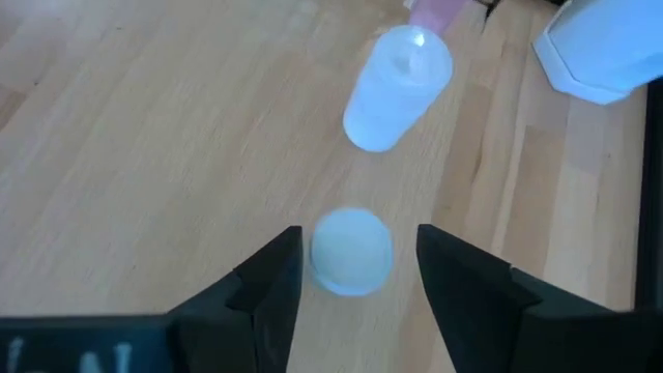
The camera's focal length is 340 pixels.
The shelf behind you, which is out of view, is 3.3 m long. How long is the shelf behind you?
The shelf behind you is 3.3 m long.

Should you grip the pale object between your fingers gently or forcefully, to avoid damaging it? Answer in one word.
Gently

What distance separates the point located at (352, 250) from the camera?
~4.0 inches

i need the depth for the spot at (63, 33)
~12.9 inches

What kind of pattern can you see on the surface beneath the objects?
Wood grain

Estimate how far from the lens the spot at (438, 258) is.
~3.5 inches

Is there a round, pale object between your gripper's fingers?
Yes, there is.

